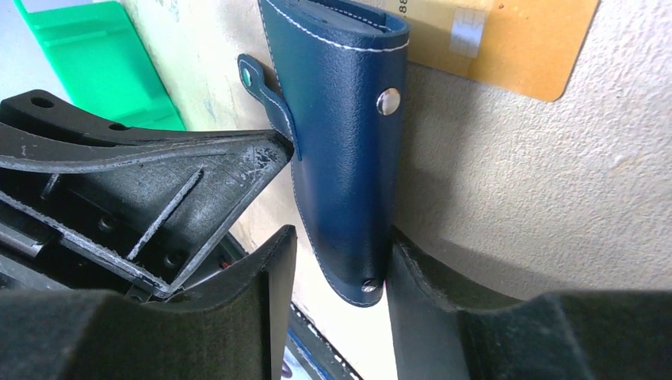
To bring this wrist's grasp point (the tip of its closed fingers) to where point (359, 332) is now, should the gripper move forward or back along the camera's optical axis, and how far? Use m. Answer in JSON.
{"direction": "forward", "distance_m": 0.085}

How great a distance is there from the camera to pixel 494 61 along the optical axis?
0.08 meters

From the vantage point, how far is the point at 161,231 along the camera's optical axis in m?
0.15

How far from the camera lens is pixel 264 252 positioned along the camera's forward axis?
0.357 feet

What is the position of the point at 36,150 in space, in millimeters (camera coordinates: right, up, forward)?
(-114, 17, 127)

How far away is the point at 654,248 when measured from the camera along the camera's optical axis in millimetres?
75

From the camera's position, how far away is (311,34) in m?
0.09

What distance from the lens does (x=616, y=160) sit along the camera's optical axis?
0.07m

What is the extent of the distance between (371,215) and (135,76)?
0.33 m

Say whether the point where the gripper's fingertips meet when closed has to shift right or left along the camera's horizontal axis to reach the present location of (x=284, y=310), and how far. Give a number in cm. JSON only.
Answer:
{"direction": "left", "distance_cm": 1.8}

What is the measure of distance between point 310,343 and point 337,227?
0.847 feet

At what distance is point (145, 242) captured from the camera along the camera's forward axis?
14.2 centimetres

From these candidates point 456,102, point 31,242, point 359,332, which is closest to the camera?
point 456,102

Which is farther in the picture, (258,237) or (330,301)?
(258,237)

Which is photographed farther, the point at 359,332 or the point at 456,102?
the point at 359,332

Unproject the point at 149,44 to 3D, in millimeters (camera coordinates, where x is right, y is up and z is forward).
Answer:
(-183, 144, 324)

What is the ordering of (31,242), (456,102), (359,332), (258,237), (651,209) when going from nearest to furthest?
(651,209) → (456,102) → (31,242) → (359,332) → (258,237)

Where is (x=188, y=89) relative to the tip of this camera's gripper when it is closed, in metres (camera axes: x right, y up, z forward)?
(-0.130, 0.106, 0.141)

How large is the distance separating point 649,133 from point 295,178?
0.11 m

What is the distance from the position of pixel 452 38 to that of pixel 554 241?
61mm

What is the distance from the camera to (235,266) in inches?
3.80

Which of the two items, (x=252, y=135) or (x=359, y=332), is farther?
(x=359, y=332)

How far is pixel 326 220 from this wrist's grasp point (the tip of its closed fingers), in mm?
30

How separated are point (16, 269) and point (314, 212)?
116mm

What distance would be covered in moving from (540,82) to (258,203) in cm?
23.4

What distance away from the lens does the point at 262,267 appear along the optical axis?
95 mm

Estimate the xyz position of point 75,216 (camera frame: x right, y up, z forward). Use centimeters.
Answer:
(-10.7, -0.8, 13.6)
